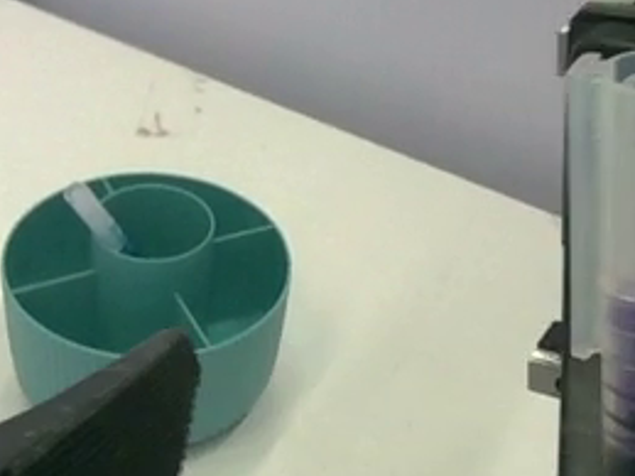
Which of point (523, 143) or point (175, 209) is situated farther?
point (523, 143)

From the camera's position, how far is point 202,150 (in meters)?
0.779

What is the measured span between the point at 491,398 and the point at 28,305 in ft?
0.928

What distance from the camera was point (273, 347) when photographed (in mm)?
544

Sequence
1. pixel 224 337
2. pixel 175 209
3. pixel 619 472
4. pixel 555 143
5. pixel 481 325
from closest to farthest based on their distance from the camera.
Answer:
pixel 619 472
pixel 175 209
pixel 224 337
pixel 481 325
pixel 555 143

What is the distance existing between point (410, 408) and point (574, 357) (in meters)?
0.451

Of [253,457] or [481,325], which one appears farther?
[481,325]

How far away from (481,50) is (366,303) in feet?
0.822

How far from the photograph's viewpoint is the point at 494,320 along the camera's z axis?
666 mm

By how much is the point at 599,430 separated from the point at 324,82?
0.743m

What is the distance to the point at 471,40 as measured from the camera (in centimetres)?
77.8

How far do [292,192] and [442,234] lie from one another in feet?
0.392

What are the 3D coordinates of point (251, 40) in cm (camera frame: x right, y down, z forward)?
(-5.7, -17.8, 88.2)

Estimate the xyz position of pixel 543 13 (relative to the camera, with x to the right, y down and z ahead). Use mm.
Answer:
(177, -177, 736)

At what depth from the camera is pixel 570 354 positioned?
15.5 cm

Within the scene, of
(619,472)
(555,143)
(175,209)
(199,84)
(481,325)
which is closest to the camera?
(619,472)

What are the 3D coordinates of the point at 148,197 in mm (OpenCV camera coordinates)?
(-89, -22, 540)

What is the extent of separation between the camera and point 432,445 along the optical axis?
576mm

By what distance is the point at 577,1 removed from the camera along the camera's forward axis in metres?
0.718

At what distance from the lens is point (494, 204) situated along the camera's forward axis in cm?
77.3

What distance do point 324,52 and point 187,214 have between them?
13.93 inches

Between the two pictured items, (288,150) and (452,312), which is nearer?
(452,312)

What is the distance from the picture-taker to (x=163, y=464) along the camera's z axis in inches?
5.16
